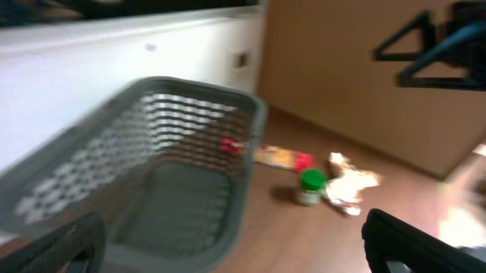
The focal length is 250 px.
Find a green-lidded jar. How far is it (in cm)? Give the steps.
Pixel: (313, 177)
Edge pixels: (308, 205), (315, 169)
Size in the image = √((315 − 308)² + (205 − 169)²) = 37 px
True size ≈ 9.9 cm
Distance from the camera = focal length × true size ÷ size in the image = 250 × 9.9 ÷ 37 = 66.9 cm
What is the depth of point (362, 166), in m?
0.86
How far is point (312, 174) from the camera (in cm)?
66.9
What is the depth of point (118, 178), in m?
0.53
